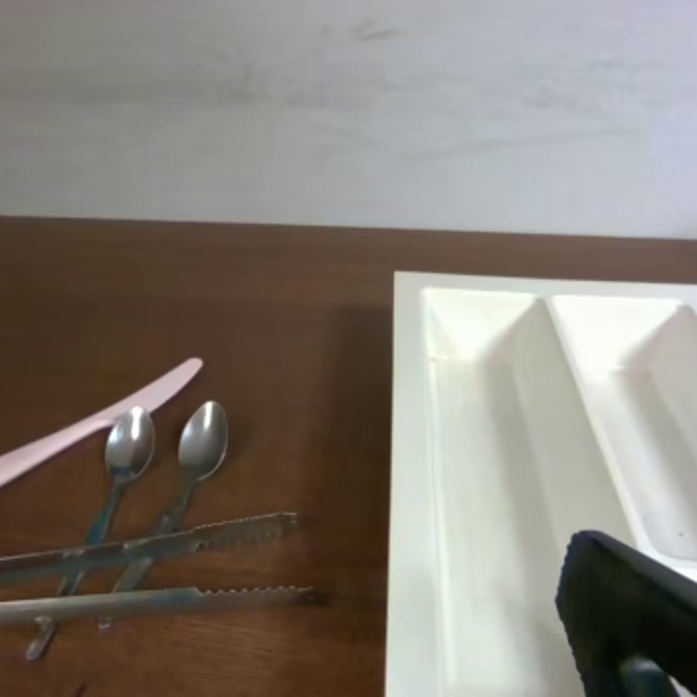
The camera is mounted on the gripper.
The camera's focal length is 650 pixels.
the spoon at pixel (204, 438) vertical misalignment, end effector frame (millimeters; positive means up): -129
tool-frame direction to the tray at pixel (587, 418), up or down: down
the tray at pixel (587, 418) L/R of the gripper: right
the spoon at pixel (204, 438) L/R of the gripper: left
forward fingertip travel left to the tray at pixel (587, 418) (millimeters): 187
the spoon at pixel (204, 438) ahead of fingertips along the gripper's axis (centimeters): 22.1
